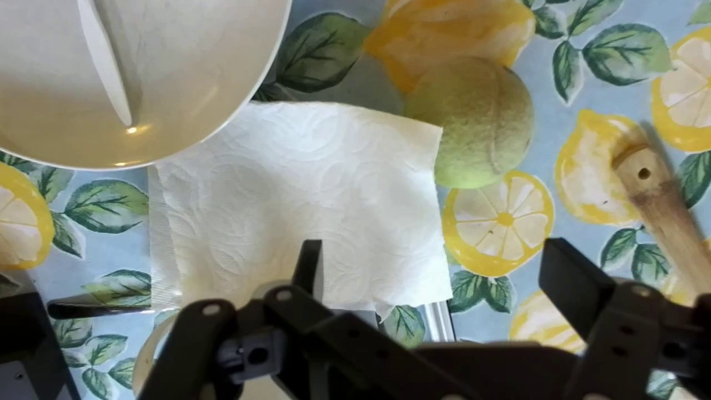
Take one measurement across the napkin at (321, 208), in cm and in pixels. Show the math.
Real span ≈ 18.1 cm
Opposite edges: (150, 208), (439, 208)
Span in the image = 439 - 150 = 289 px
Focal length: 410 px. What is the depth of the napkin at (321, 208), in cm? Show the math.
Distance = focal length · real span / span in the image = 410 · 18.1 / 289 = 25.7 cm
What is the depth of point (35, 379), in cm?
26.1
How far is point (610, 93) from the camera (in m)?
0.242
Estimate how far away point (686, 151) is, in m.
0.255
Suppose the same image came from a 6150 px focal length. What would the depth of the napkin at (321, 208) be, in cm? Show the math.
Distance = focal length · real span / span in the image = 6150 · 18.1 / 289 = 385.2 cm
